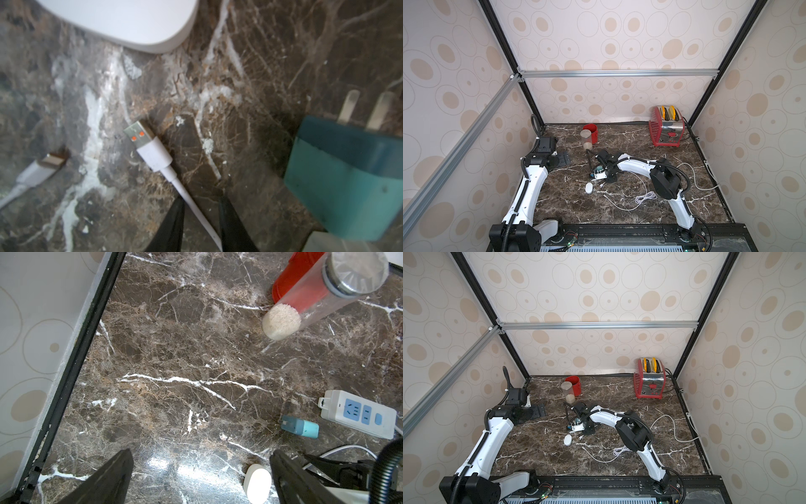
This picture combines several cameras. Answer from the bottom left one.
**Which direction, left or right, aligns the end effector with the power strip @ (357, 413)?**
right

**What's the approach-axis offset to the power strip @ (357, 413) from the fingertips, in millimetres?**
~152 millimetres

